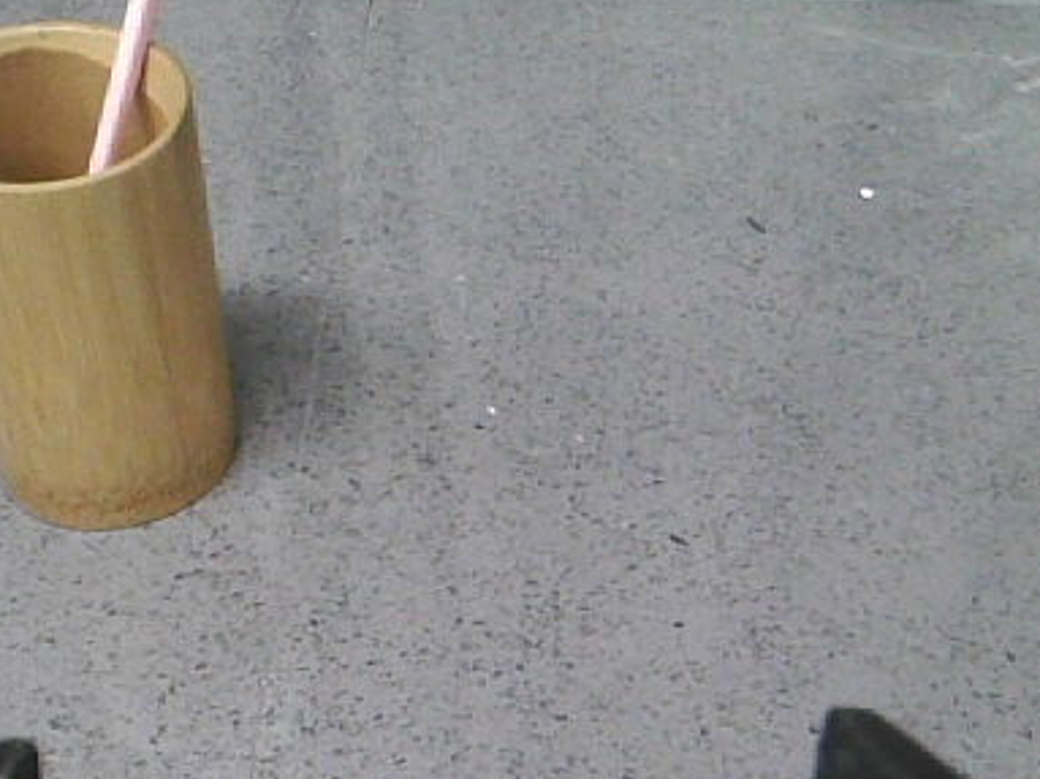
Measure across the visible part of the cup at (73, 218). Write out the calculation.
True span ≈ 14.6 cm
Endpoints: (10, 27), (170, 512)
Span in pixels = √((170 − 10)² + (512 − 27)²) = 511 px
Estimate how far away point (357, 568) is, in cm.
40.7
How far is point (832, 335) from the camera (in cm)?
48.7
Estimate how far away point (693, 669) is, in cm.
38.4
